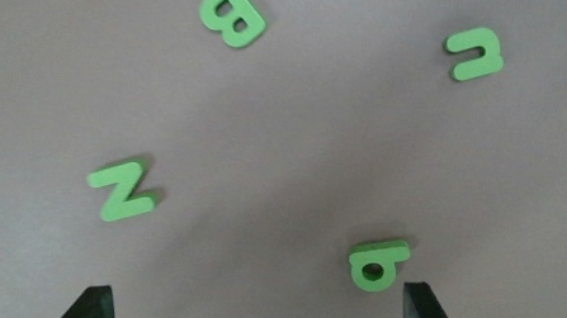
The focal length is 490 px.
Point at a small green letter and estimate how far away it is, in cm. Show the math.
Location: (240, 25)
Opposite edges: (215, 31), (249, 2)
Size in pixels = sqrt((249 - 215)^2 + (31 - 2)^2) = 45 px
Real size ≈ 2.2 cm
Depth = focal length * real size / size in pixels = 490 * 2.2 / 45 = 24.0 cm
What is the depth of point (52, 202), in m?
0.280
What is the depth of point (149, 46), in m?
0.259
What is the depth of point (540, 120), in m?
0.248
